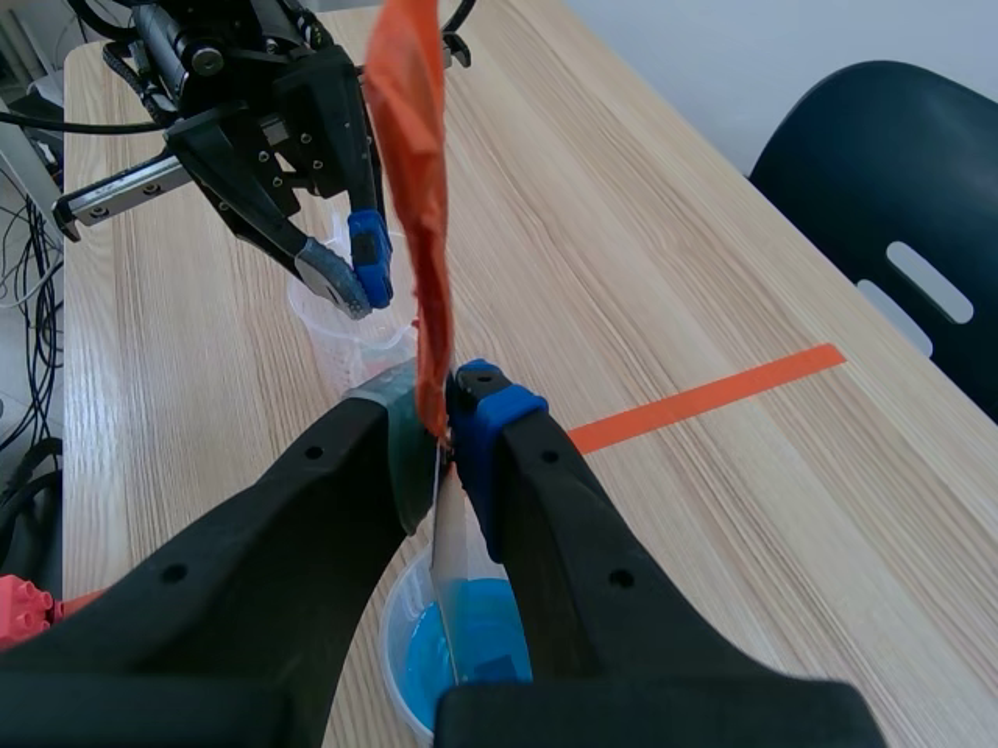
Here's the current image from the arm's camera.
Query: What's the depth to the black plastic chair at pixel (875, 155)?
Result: about 61.5 centimeters
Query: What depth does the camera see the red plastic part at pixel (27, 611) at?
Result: about 31.2 centimeters
